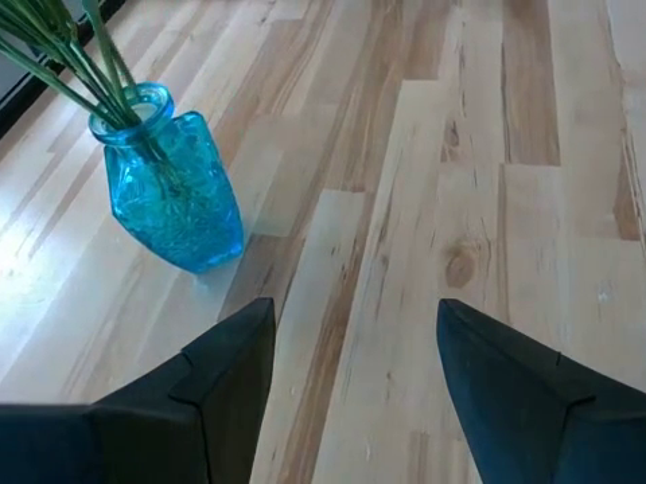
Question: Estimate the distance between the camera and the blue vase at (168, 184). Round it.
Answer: 10 in

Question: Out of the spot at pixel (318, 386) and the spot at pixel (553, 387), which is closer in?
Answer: The spot at pixel (553, 387)

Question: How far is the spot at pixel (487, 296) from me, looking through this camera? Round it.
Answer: 11 in

